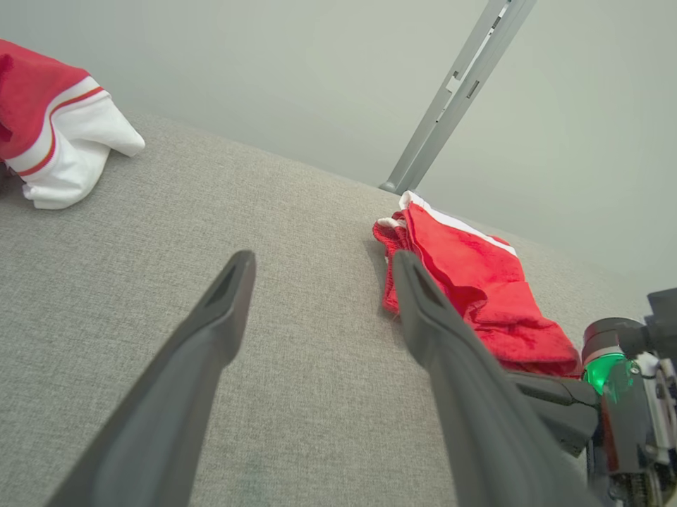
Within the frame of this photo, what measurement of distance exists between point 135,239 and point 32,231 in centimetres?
6.1

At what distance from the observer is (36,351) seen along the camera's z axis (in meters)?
0.160

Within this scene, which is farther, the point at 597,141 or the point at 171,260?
the point at 597,141

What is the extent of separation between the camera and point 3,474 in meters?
0.128

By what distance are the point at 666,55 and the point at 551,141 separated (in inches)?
9.58

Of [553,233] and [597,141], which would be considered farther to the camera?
[553,233]

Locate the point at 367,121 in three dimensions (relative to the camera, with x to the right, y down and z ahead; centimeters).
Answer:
(5.9, -27.1, 70.2)

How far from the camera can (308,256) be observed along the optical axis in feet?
0.944

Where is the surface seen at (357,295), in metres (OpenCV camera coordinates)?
(0.015, 0.033, 0.277)

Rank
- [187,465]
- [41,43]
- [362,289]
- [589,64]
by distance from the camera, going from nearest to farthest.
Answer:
[187,465] → [362,289] → [41,43] → [589,64]

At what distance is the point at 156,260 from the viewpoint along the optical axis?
0.225 metres

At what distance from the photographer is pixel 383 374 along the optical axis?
0.773 feet

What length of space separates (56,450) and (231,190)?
228 mm

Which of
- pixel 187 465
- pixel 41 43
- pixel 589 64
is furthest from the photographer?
pixel 589 64

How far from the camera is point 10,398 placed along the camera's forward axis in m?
0.144

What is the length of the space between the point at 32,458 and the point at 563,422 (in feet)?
0.849

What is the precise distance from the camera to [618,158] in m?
0.804

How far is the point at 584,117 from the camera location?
73.5 centimetres

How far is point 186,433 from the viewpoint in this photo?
0.200 feet

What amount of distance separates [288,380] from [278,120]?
597mm

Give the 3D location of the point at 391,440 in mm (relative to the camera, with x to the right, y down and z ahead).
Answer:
(31, 110, 207)

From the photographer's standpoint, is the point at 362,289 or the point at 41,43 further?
the point at 41,43

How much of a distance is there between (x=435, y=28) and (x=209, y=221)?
1.865 ft
